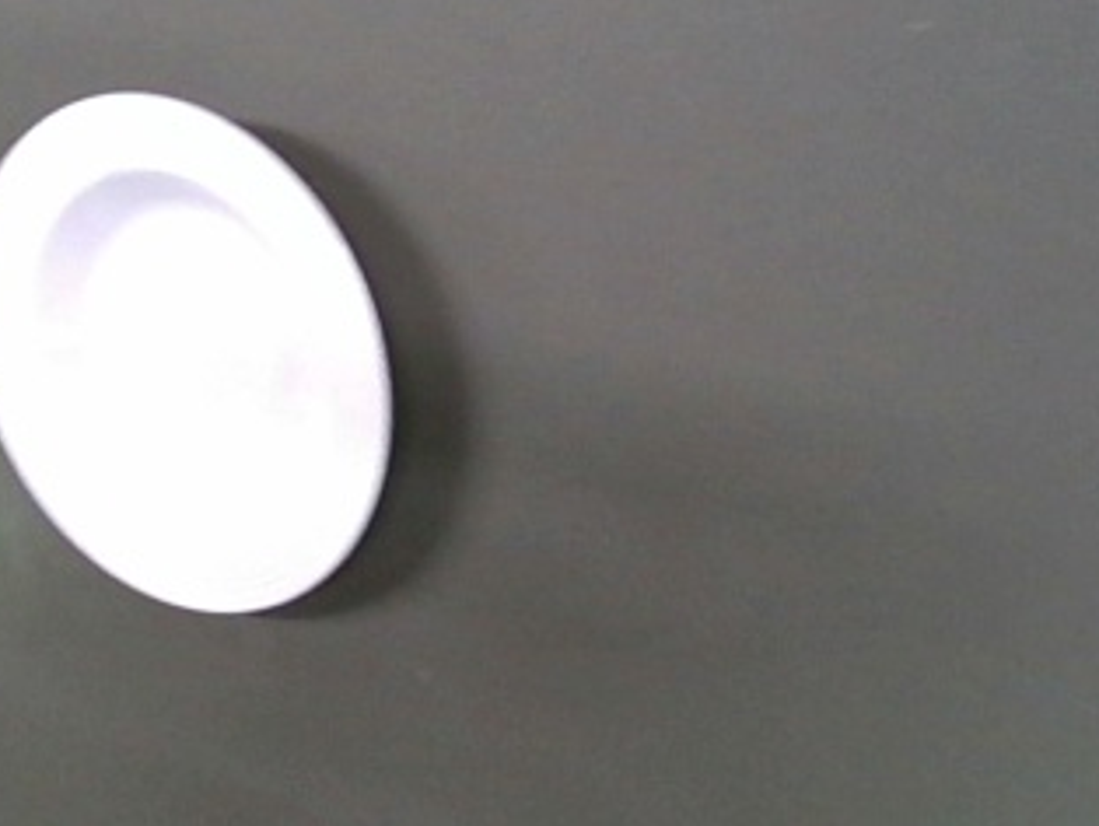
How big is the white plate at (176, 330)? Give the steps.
Physical span ≈ 21.7 cm
Edge pixels: (60, 114), (299, 593)
Apparent span = √((299 − 60)² + (593 − 114)²) = 535 px
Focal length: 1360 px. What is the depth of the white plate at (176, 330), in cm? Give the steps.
Depth = focal length × physical span / apparent span = 1360 × 21.7 / 535 = 55.2 cm
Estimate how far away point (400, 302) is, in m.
0.535
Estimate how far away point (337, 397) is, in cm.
52.8
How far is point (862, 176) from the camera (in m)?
0.433
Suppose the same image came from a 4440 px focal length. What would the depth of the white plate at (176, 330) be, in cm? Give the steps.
Depth = focal length × physical span / apparent span = 4440 × 21.7 / 535 = 180.1 cm
